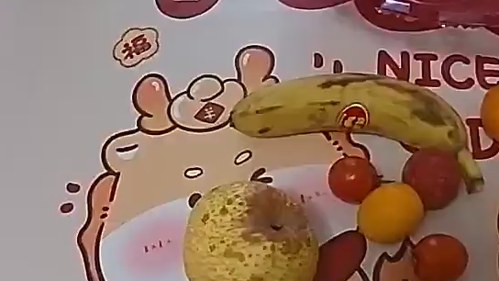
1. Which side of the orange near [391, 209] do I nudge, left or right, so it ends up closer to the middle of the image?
right
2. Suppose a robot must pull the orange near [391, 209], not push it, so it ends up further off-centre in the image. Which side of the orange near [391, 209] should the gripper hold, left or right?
right
